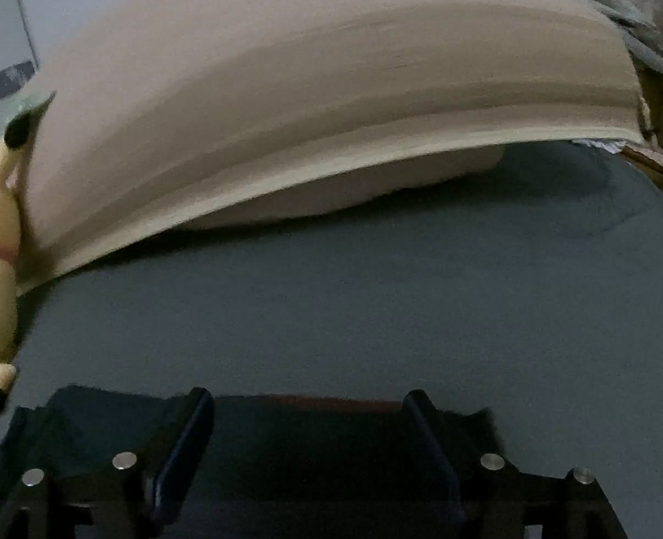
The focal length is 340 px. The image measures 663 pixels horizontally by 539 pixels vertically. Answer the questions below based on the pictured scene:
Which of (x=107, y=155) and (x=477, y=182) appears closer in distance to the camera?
(x=107, y=155)

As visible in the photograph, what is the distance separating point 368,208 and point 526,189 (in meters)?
0.265

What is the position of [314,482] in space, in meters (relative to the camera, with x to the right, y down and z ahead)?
(-0.009, 0.137, 0.188)

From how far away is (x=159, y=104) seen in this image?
0.344 m

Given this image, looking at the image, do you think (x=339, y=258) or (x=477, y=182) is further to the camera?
(x=477, y=182)

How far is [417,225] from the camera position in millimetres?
428

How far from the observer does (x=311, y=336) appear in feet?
1.022

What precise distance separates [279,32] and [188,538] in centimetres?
48.0

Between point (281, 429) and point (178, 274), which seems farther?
point (178, 274)

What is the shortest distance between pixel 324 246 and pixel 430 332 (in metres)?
0.178

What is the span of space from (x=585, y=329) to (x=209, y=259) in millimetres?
455

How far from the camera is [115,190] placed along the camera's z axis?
39.9 cm

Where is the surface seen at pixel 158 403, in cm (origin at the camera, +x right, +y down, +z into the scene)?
(-15.8, 12.0, 26.4)

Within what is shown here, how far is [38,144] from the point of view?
0.388 meters

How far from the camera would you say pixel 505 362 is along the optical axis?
25.7 cm

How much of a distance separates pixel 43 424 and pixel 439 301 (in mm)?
438

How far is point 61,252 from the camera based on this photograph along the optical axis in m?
0.463

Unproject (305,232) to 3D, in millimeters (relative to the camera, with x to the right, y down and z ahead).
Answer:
(-34, -49, 449)

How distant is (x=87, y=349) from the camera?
33.0 cm

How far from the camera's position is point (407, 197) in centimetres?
48.6

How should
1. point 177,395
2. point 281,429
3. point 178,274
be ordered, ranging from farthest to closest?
point 178,274, point 177,395, point 281,429

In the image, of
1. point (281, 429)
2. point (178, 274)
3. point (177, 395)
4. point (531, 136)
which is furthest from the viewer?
point (178, 274)

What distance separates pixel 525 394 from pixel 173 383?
12.35 inches
